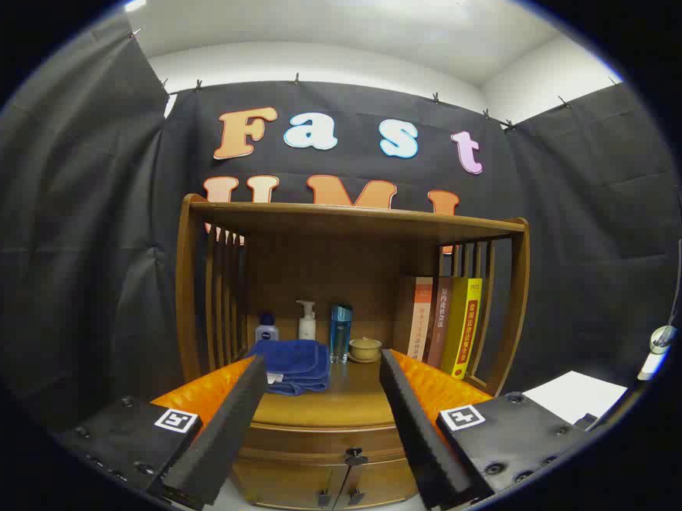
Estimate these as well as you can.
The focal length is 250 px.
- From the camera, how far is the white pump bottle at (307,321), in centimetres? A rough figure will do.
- Roughly 64 cm from the viewpoint.
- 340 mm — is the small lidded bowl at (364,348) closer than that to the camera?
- Nope
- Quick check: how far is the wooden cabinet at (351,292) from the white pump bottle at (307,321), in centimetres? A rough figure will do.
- They're about 15 cm apart.
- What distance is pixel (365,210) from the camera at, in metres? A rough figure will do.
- Its depth is about 0.35 m.
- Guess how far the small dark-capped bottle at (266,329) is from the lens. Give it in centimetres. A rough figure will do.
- Roughly 62 cm.
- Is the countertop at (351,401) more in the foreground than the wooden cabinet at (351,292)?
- Yep
